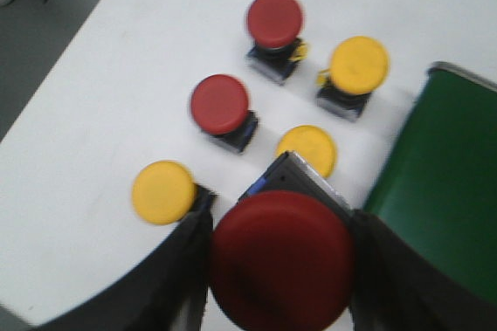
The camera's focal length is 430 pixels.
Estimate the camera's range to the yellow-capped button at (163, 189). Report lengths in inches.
10.1in
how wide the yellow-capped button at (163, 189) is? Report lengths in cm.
3.8cm
